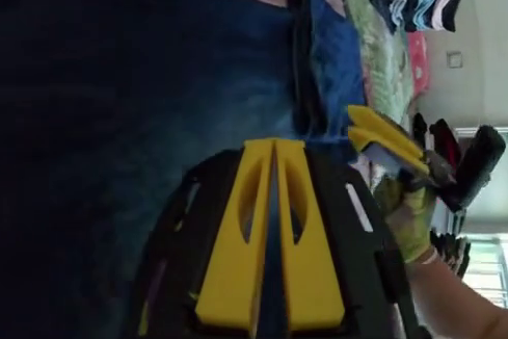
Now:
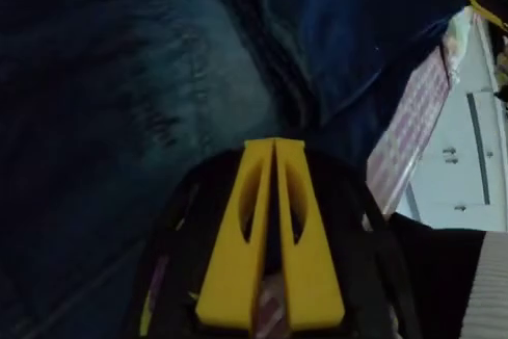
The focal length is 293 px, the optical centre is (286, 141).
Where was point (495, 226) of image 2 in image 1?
hidden
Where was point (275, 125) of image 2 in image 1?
hidden
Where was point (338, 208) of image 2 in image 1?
on the gripper
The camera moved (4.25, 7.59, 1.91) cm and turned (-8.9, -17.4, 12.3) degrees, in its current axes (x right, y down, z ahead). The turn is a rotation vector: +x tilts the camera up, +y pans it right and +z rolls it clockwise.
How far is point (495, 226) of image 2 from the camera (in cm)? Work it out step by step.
Match in image 1: hidden, so can't triangulate
Depth by eye ≈ 160.0 cm
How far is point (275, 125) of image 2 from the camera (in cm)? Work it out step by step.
Match in image 1: hidden, so can't triangulate
Depth by eye ≈ 17.9 cm
